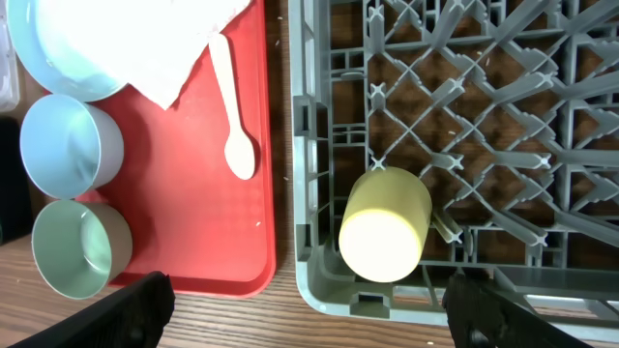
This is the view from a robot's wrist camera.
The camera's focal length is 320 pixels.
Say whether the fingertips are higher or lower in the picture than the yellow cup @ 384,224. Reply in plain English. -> In the picture, the fingertips appear lower than the yellow cup @ 384,224.
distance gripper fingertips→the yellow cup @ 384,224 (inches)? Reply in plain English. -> 5.1 inches.
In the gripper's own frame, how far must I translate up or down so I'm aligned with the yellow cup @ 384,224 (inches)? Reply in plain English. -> It's 1.9 inches down.
